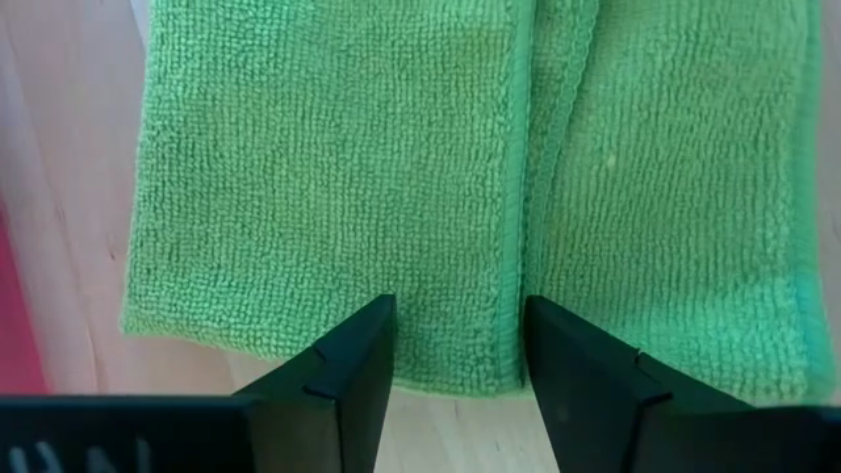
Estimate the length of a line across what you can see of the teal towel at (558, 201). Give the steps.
Physical size: about 17.6 cm
Endpoints: (136, 201), (811, 201)
Size in the image = 811 - 136 = 675 px
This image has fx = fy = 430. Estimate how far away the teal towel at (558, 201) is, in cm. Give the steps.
Distance = focal length * physical size / size in the image = 430 * 17.6 / 675 = 11.2 cm
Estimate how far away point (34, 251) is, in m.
0.147
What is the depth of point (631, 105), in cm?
10.5
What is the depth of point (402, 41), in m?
0.112
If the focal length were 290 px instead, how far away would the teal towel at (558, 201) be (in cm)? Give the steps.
Distance = focal length * physical size / size in the image = 290 * 17.6 / 675 = 7.6 cm
